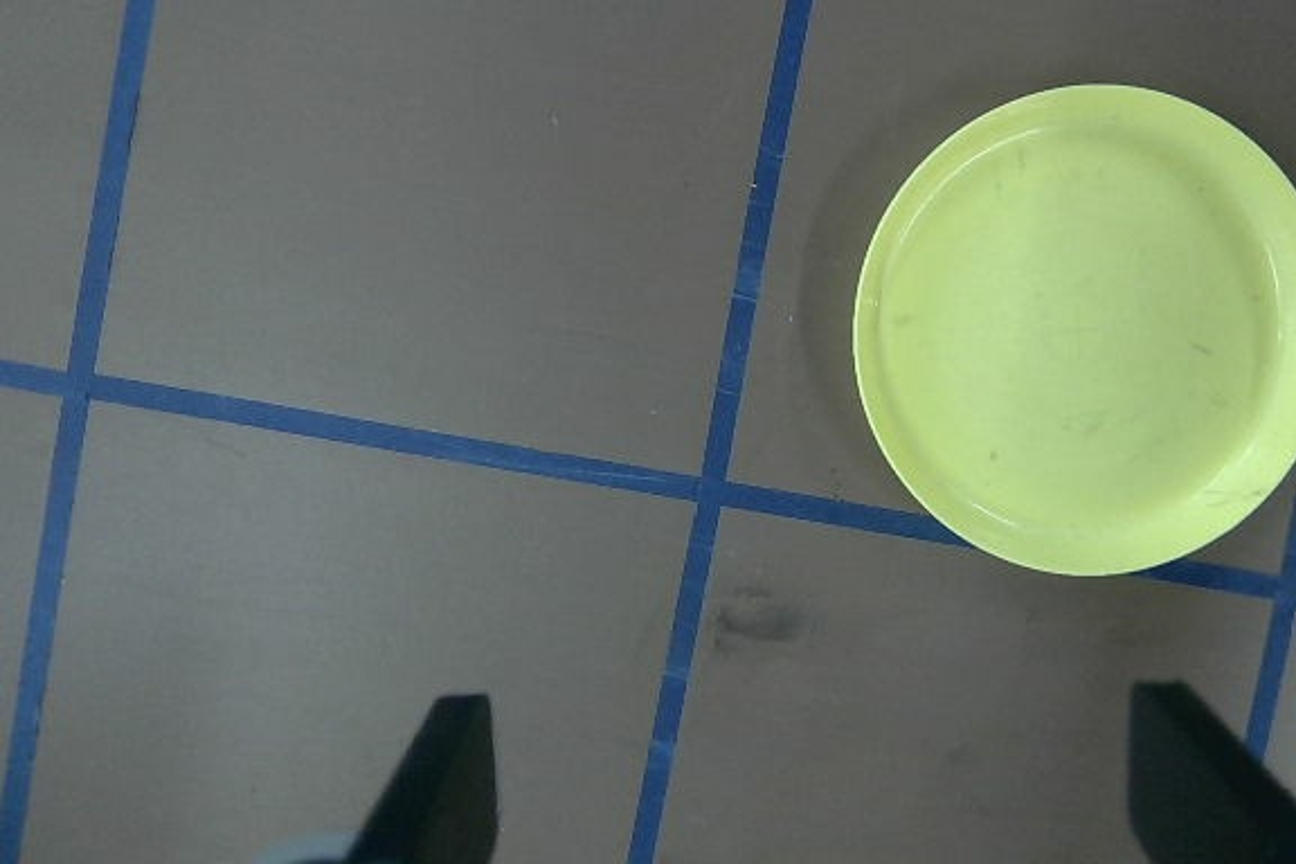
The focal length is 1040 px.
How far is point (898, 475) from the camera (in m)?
0.39
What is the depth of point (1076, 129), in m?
0.39
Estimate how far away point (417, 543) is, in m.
0.40
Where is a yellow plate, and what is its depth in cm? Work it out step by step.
Position in the image: (1096, 327)
Edge pixels: (1094, 86), (1094, 574)
Size in the image = 574 - 86 = 488 px
Physical size ≈ 18.5 cm
Distance = focal length · physical size / size in the image = 1040 · 18.5 / 488 = 39.4 cm
